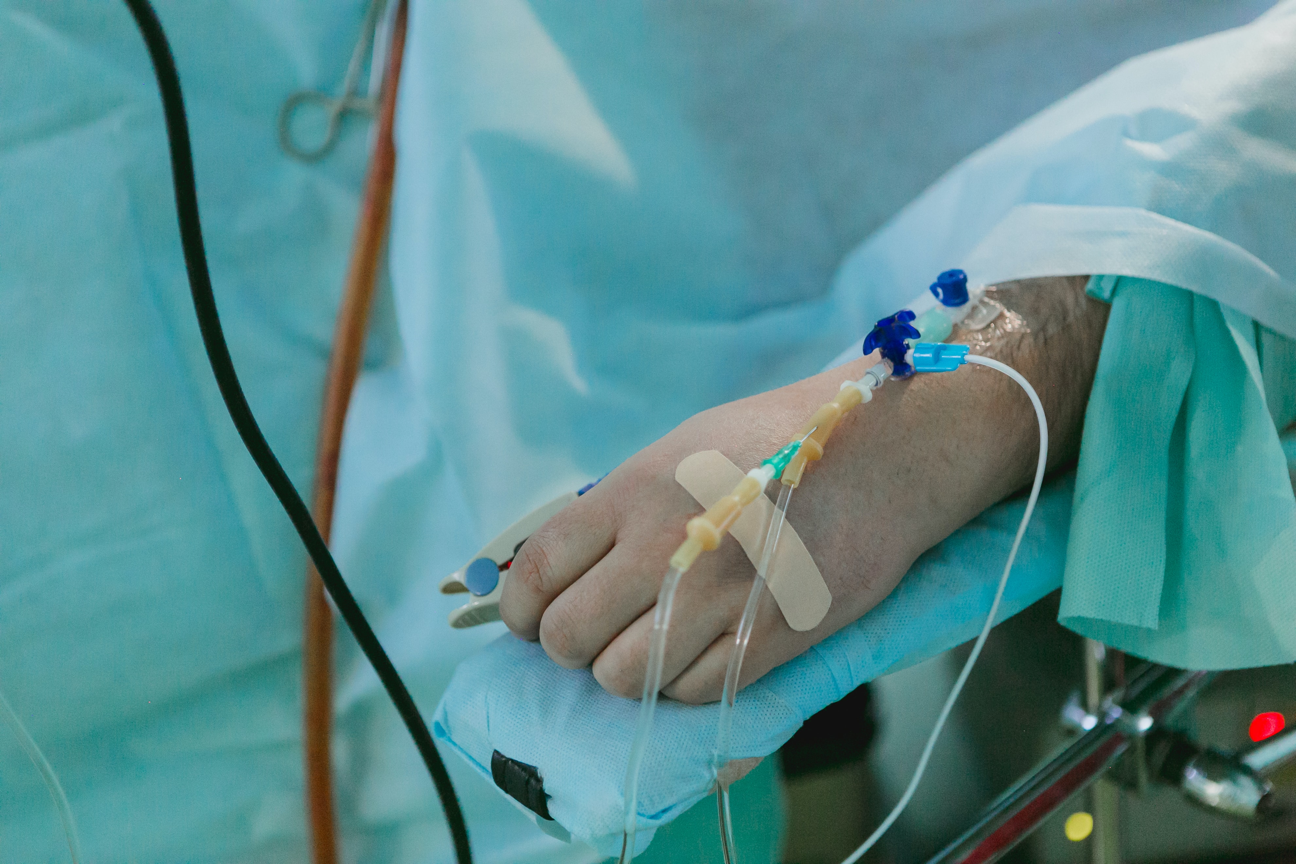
The beige adhesive tape near (750,535) has a width of 1.7 centimeters.
Along the camera's viewing axis, the beige adhesive tape near (750,535) is 34.8 centimeters out.
The longest measurement of the beige adhesive tape near (750,535) is around 6.6 centimeters.
